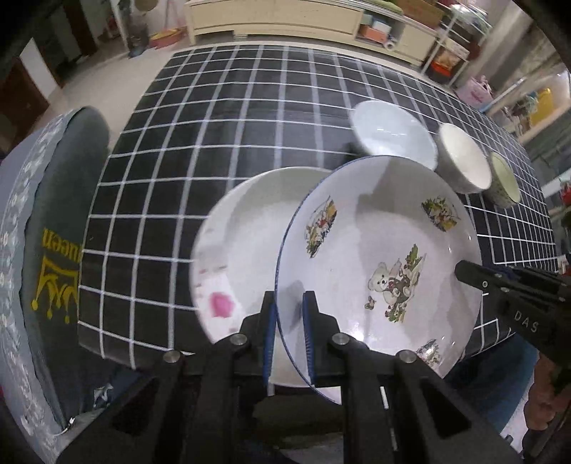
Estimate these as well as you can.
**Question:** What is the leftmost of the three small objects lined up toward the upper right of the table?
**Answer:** A white bowl

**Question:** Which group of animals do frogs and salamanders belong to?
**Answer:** Amphibians

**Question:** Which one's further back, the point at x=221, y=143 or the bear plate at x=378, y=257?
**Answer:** the point at x=221, y=143

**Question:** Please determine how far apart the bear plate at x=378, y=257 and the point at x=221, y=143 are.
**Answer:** 21.6 cm

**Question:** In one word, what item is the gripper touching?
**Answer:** Plate

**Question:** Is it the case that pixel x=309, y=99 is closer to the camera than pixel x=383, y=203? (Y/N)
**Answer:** N

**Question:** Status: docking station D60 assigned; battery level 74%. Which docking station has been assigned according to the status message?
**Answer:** The assigned docking station is D60.

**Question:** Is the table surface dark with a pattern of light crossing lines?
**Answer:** Yes, it is.

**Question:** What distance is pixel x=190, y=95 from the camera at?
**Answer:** 26.1 cm

